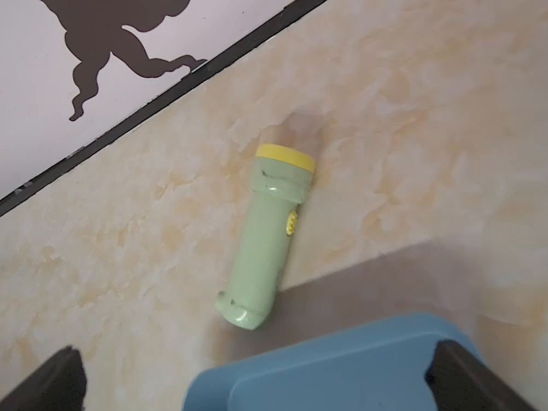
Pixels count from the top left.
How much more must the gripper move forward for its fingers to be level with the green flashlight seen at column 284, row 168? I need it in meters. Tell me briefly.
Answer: 0.169 metres from the fingertips.
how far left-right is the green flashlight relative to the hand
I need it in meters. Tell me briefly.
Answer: From here, 0.016 metres to the right.
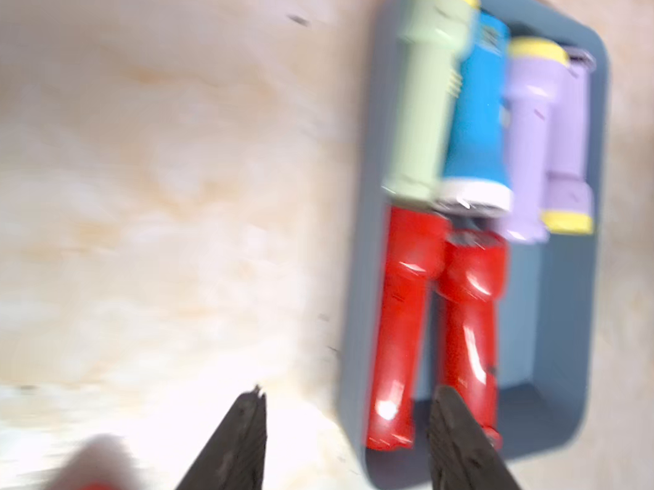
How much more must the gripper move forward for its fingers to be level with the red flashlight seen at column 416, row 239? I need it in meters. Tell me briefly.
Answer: 0.117 metres from the fingertips.
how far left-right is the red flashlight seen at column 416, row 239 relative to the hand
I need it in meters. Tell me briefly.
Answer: From here, 0.040 metres to the right.
